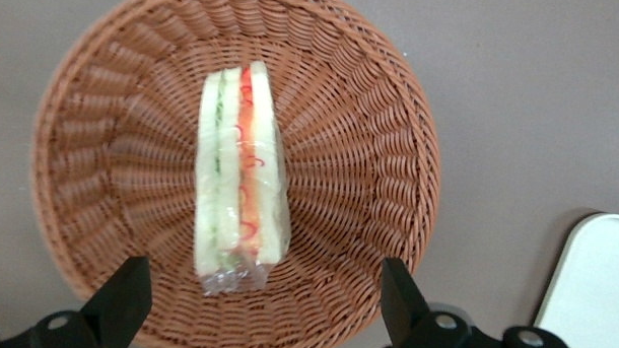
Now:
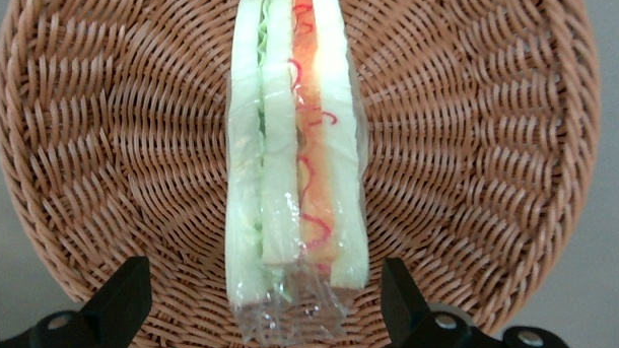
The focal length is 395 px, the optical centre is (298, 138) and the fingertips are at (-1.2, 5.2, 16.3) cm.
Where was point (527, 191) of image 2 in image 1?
[404, 207]
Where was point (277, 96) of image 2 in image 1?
[227, 149]
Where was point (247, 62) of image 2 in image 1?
[208, 126]
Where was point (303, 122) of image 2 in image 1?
[243, 165]
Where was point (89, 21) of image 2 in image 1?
[99, 96]
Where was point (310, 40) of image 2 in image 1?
[248, 112]
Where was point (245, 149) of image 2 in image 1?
[206, 183]
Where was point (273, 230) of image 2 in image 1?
[222, 230]
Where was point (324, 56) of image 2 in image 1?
[257, 123]
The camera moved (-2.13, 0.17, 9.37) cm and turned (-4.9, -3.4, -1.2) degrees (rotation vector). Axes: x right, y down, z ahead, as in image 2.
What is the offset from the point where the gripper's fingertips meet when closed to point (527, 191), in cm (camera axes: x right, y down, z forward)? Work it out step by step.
Match in image 1: (404, 207)
Lens distortion: small
Corrected for the turn = (404, 207) rotated by (4.9, 3.4, 1.2) degrees = (427, 176)
Disparity in x = 427 - 527 = -100 px
Pixels from centre = 427 - 298 = 129 px
Depth = (focal length · move right - pixels from centre · move ahead) / disparity = (395 · (-2.13) - 129 · 9.37) / (-100) = (-841.35 - 1208.73) / (-100) = -2050.08 / (-100) = 20.5 cm
Right of the camera = (x - centre x) · depth / focal length = (527 - 298) · 20.5 / 395 = 11.9 cm
Down from the camera = (y - centre y) · depth / focal length = (191 - 138) · 20.5 / 395 = 2.8 cm
From the fingertips = (right, down, depth) - fingertips = (11.9, 2.8, 20.5) - (-1.2, 5.2, 16.3) = (13.1, -2.4, 4.2) cm
Would closing now pinch that exact spot? no
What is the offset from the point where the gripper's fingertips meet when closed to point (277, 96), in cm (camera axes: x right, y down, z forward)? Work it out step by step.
Match in image 1: (227, 149)
Lens distortion: small
Corrected for the turn = (227, 149) rotated by (4.9, 3.4, 1.2) degrees = (251, 114)
Disparity in x = 251 - 277 = -26 px
Pixels from centre = 251 - 298 = -47 px
Depth = (focal length · move right - pixels from centre · move ahead) / disparity = (395 · (-2.13) - (-47) · 9.37) / (-26) = (-841.35 - (-440.39)) / (-26) = -400.96 / (-26) = 15.4 cm
Right of the camera = (x - centre x) · depth / focal length = (277 - 298) · 15.4 / 395 = -0.8 cm
Down from the camera = (y - centre y) · depth / focal length = (96 - 138) · 15.4 / 395 = -1.6 cm
From the fingertips = (right, down, depth) - fingertips = (-0.8, -1.6, 15.4) - (-1.2, 5.2, 16.3) = (0.4, -6.8, -0.9) cm
Would closing now pinch that exact spot? no
